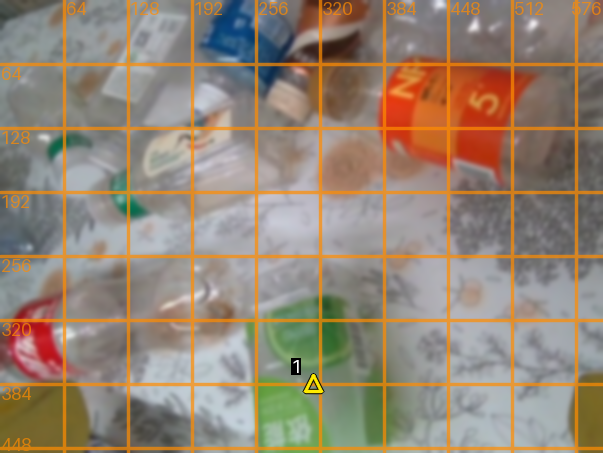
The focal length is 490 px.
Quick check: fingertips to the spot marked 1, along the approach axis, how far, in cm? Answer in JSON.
{"answer_cm": 10.3}
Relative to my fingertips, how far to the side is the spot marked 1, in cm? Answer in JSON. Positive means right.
{"right_cm": -0.5}
